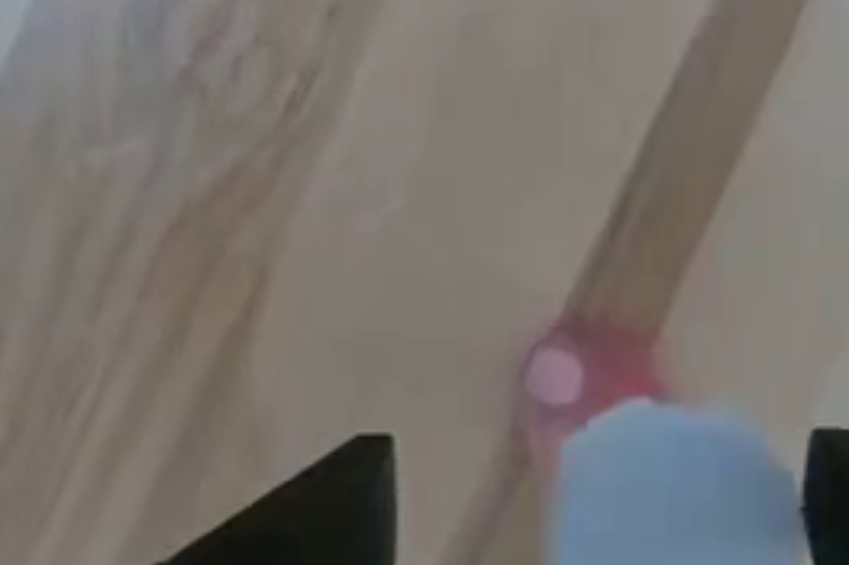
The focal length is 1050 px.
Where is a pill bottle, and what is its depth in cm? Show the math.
Location: (669, 511)
Edge pixels: (550, 510), (781, 466)
Apparent span = √((781 − 550)² + (510 − 466)²) = 235 px
Physical span ≈ 2.5 cm
Depth = focal length × physical span ÷ apparent span = 1050 × 2.5 ÷ 235 = 11.2 cm
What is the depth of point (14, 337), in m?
0.165
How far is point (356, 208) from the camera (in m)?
0.166
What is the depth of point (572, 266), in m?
0.171
